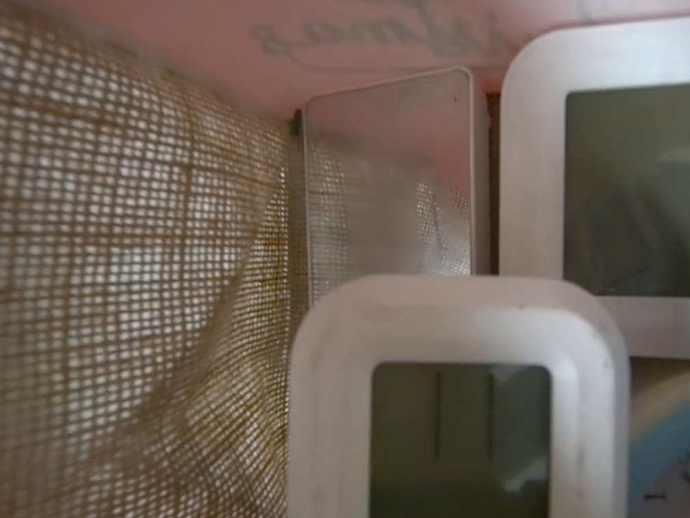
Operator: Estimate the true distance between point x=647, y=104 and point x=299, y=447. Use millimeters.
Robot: 93
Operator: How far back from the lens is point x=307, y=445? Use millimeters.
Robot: 71
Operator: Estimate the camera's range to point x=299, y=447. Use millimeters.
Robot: 71
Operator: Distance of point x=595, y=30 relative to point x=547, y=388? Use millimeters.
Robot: 74
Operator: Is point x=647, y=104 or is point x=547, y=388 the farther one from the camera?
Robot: point x=647, y=104
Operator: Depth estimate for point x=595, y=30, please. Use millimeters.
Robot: 92
